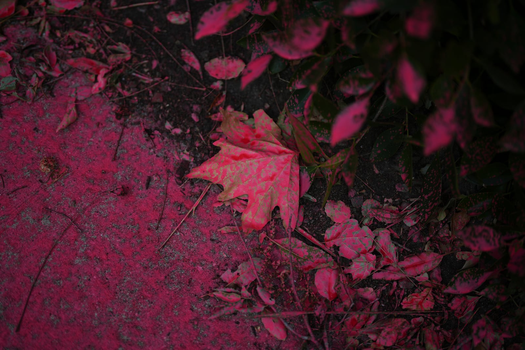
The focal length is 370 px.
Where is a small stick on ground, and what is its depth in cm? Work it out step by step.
Pixel: (186, 215)
Edge pixels: (158, 251), (211, 183)
Size in the image = sqrt((211 - 158)^2 + (251 - 183)^2) = 86 px
Physical size: about 9.4 cm
Depth = focal length * physical size / size in the image = 370 * 9.4 / 86 = 40.4 cm
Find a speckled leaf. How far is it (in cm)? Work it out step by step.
Pixel: (255, 170)
Edge pixels: (224, 113), (284, 226)
Size in the image = sqrt((284 - 224)^2 + (226 - 113)^2) = 128 px
Physical size: about 13.3 cm
Depth = focal length * physical size / size in the image = 370 * 13.3 / 128 = 38.4 cm
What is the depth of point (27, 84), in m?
0.447
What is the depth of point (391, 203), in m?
0.408
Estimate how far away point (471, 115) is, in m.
0.265
